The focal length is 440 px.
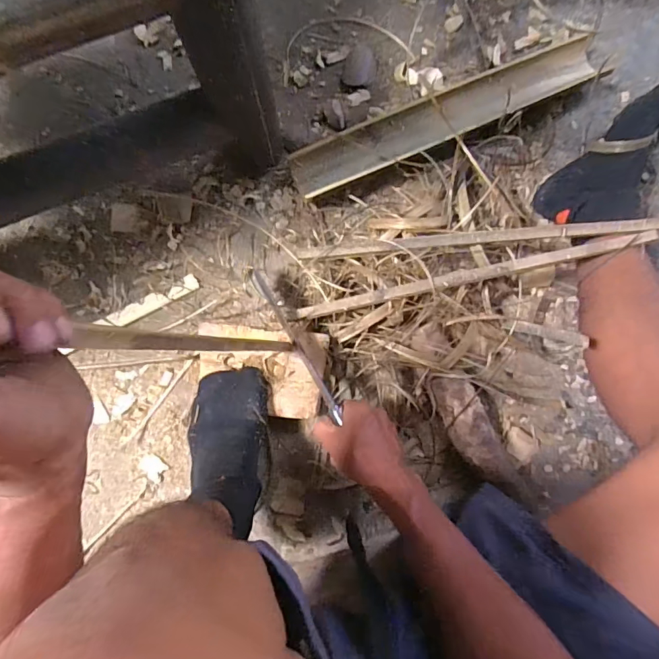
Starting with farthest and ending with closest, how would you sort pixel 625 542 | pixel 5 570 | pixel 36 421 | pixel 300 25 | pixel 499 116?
pixel 300 25, pixel 499 116, pixel 625 542, pixel 5 570, pixel 36 421

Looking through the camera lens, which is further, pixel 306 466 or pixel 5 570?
pixel 306 466

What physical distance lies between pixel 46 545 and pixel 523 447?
0.570 metres

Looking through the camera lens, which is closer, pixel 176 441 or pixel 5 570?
pixel 5 570

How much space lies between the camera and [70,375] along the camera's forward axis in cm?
24.3

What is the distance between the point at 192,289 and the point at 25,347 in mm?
423

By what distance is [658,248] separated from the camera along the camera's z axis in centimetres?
64.4

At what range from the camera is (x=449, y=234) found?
1.863ft

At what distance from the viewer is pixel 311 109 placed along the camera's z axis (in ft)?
2.086

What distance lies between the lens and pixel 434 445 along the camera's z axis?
0.598 meters

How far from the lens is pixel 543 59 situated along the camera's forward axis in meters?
0.633

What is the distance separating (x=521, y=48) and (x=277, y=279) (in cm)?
50.1

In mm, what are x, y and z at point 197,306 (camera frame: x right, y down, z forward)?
(-186, -33, 617)

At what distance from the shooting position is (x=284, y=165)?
618 mm

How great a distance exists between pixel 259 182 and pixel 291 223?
73mm

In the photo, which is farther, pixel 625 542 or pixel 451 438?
pixel 451 438

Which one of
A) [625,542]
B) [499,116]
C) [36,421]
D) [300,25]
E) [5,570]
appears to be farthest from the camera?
[300,25]

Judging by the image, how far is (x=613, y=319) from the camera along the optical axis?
0.493 metres

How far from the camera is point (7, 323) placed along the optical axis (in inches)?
7.59

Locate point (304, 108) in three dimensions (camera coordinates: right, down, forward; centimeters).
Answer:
(-3.6, -32.0, 63.5)

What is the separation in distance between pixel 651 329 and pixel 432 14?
54.1 centimetres

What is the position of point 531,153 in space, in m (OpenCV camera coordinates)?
(0.298, -0.259, 0.646)

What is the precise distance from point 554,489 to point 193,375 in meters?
0.525
